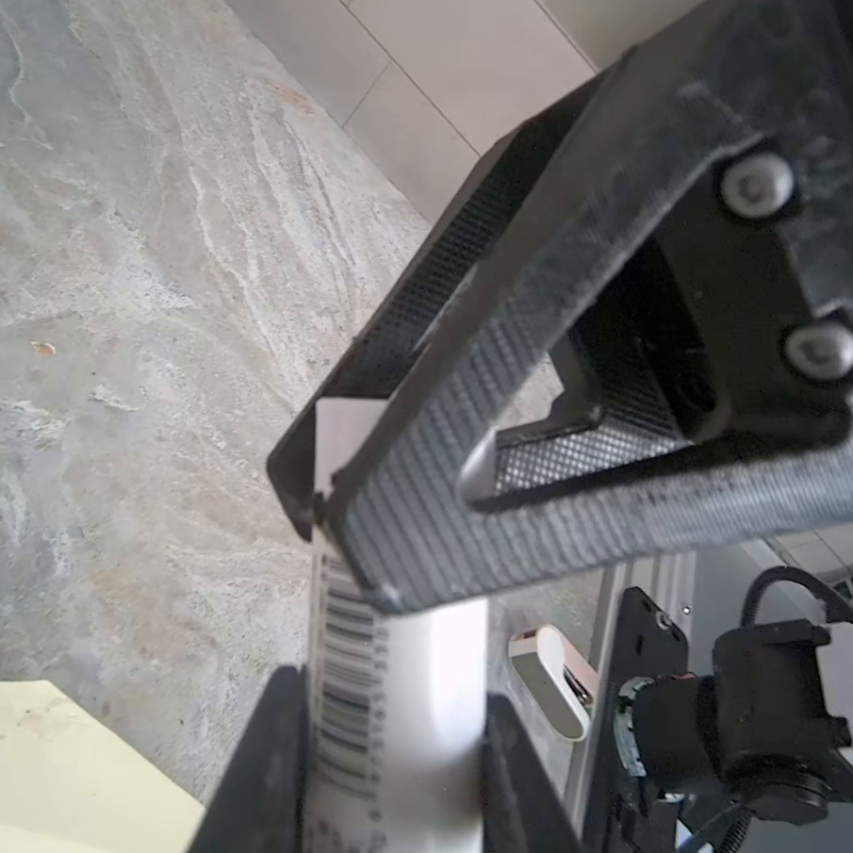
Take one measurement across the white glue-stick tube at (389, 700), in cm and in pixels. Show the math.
Physical size ≈ 2.2 cm
Edge pixels: (309, 698), (485, 703)
Size in the image = √((485 − 309)² + (703 − 698)²) = 176 px
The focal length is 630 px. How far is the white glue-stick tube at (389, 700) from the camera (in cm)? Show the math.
Distance from the camera = focal length × physical size ÷ size in the image = 630 × 2.2 ÷ 176 = 7.9 cm
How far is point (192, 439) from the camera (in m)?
0.362
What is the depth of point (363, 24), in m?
0.594
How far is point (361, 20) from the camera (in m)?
0.591
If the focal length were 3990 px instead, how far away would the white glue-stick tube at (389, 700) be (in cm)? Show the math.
Distance from the camera = focal length × physical size ÷ size in the image = 3990 × 2.2 ÷ 176 = 49.9 cm
